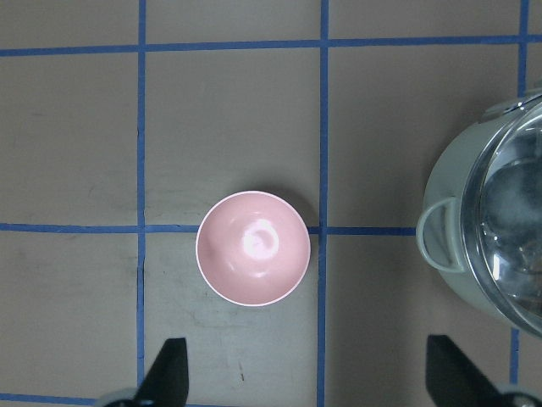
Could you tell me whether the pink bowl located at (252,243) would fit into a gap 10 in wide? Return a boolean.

true

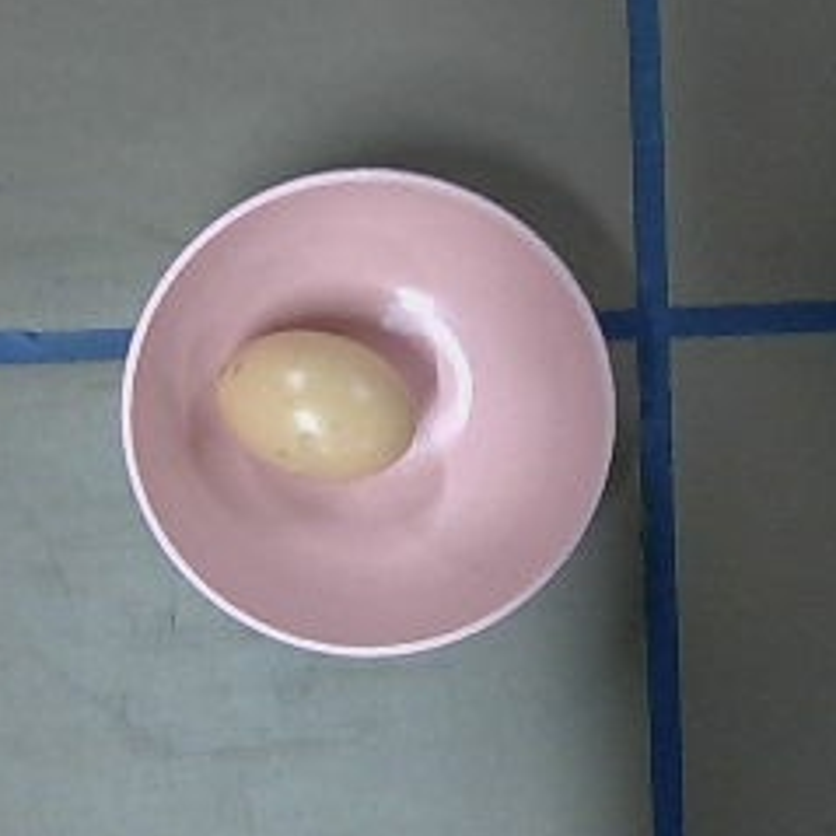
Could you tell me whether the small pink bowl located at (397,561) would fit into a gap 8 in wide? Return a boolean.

true

